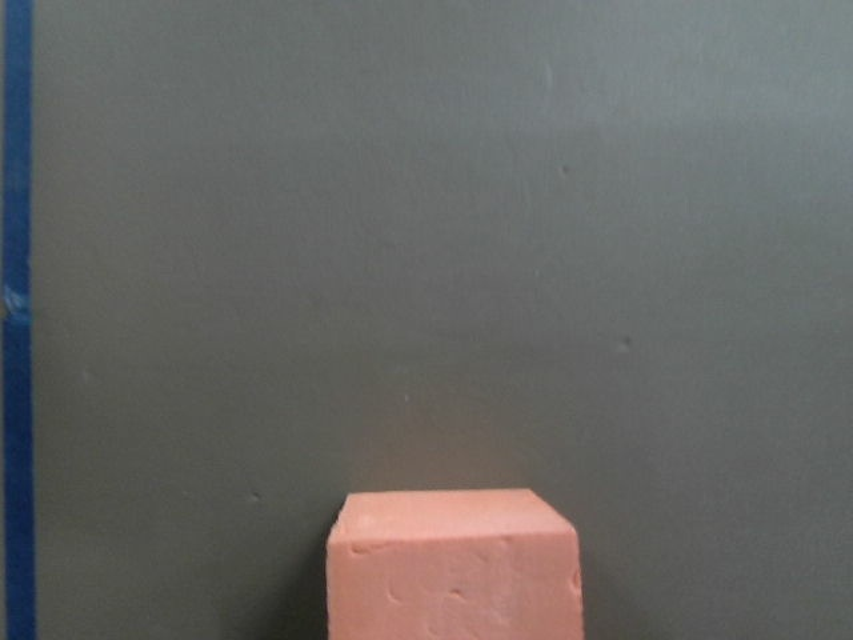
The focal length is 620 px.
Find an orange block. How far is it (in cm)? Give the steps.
Location: (424, 566)
Edges: (327, 564), (579, 564)
Apparent span = 579 - 327 = 252 px
Physical span ≈ 6.1 cm
Distance = focal length · physical span / apparent span = 620 · 6.1 / 252 = 15.0 cm
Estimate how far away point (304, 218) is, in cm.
21.5
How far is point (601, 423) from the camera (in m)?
0.213
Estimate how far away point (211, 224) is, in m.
0.214
